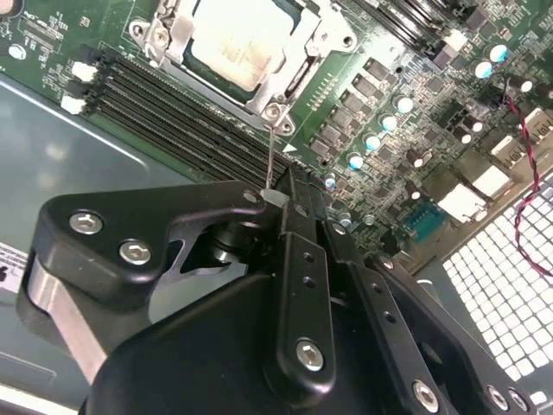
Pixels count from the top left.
Input: Range to the spot at pixel (245, 97) in cm? A rough figure will do. Number only.
Output: 19
Input: Please report the distance between the lens and the spot at pixel (536, 194). (in cm) A rough figure will do. Number only.
Output: 17
Input: what depth is the spot at pixel (415, 21) at
(in cm) A rough figure will do. Number only.
Output: 17
Input: Of the spot at pixel (388, 156) and the spot at pixel (266, 310), which lies nearer to the camera?
Output: spot at pixel (266, 310)
